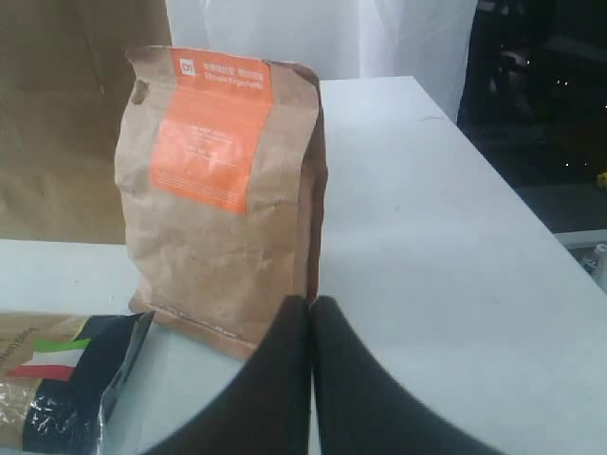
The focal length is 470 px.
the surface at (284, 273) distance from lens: 11.0 in
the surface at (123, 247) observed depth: 16.3 in
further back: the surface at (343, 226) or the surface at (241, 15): the surface at (241, 15)
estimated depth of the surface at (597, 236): 53.0 in
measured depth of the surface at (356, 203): 17.9 in
